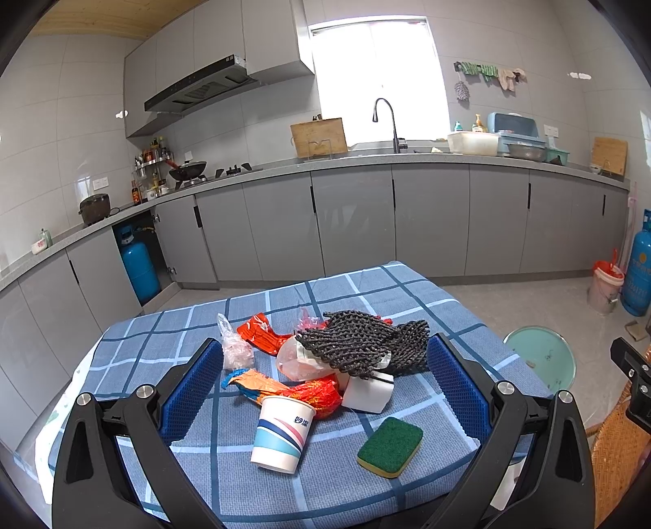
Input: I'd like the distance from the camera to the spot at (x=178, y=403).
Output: roughly 0.07 m
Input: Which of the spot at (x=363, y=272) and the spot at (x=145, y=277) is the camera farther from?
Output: the spot at (x=145, y=277)
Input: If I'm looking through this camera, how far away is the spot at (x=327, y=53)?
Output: roughly 1.38 m
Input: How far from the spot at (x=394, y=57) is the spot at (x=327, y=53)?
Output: roughly 0.50 m
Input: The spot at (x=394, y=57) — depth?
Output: roughly 1.30 m
